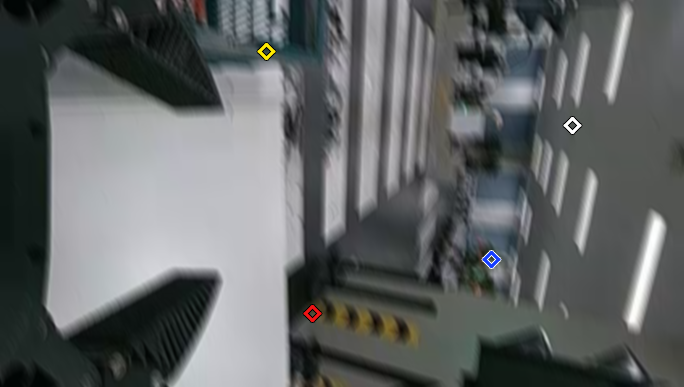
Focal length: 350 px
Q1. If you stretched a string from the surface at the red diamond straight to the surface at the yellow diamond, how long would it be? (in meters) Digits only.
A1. 2.58

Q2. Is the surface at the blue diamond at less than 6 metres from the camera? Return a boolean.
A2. false

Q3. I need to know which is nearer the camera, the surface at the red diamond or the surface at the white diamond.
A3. surface at the red diamond

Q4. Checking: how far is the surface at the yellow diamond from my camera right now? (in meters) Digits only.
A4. 0.32

